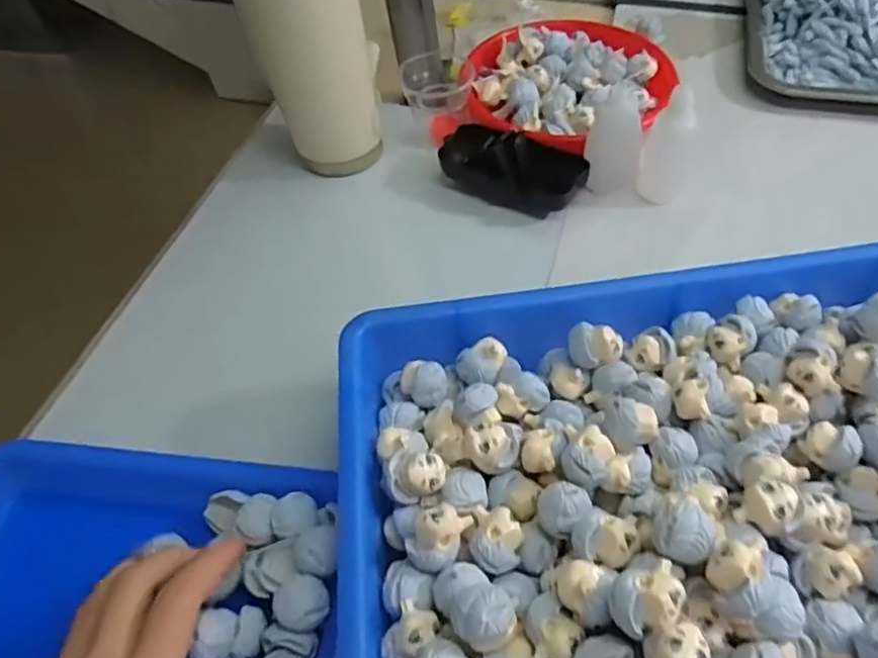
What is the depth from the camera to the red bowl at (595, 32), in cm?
53.1
